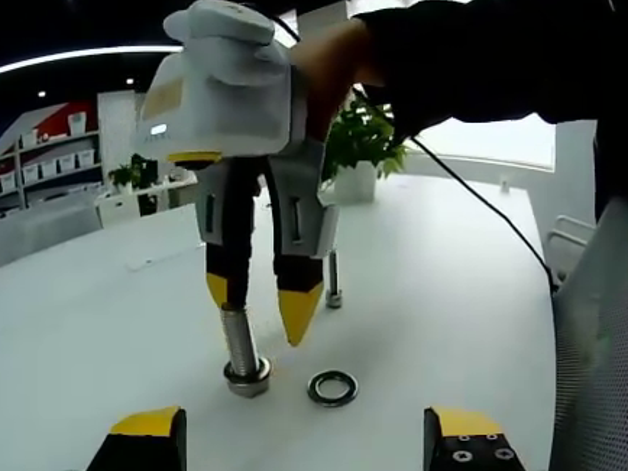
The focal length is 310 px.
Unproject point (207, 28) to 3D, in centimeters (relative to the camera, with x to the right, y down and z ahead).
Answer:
(-3.8, -8.2, 9.3)

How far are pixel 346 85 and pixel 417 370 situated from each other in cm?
20.6

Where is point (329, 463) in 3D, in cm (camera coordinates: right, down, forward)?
(1.0, 12.4, 13.4)

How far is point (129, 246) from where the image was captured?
61.2 centimetres

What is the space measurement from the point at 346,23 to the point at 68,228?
117.0 cm

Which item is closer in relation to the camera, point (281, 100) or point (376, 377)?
point (281, 100)

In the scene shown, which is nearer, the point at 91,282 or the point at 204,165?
the point at 204,165

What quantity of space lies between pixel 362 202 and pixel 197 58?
0.849 metres

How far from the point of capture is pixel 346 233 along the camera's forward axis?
59.7 cm

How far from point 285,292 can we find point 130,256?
50.1cm

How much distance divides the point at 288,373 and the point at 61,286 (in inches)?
18.35

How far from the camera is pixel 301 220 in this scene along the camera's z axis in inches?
6.78

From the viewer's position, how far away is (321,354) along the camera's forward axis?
9.25 inches

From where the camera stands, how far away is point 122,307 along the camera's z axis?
1.063 ft

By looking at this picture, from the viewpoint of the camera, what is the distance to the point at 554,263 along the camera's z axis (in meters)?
0.983

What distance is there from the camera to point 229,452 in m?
0.140

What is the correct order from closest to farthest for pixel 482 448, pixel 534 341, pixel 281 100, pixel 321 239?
pixel 482 448 < pixel 281 100 < pixel 321 239 < pixel 534 341

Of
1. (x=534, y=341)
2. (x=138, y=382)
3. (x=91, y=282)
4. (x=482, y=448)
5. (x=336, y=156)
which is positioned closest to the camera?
(x=482, y=448)

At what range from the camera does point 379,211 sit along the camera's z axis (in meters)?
0.794

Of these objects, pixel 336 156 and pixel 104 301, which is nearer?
pixel 104 301

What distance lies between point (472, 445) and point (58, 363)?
33.7 cm

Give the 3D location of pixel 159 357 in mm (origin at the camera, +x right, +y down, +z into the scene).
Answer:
(-136, 105, 229)

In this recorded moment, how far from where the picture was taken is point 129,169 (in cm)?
289.5
